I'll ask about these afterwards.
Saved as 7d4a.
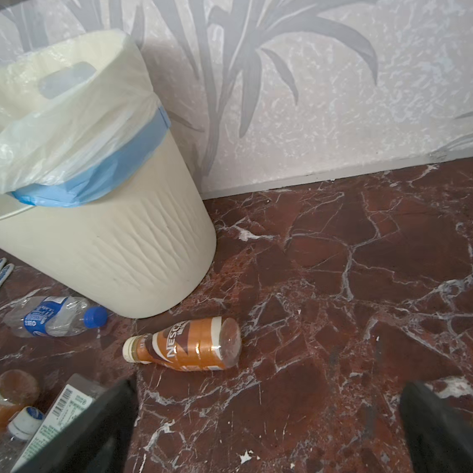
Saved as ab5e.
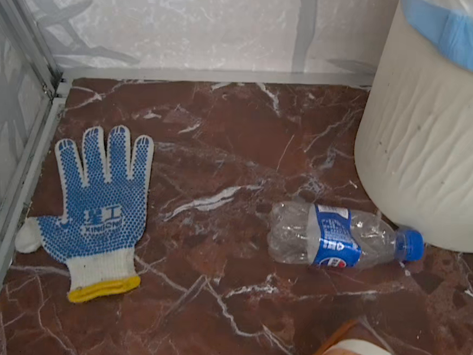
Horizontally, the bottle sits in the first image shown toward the left.
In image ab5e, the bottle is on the right.
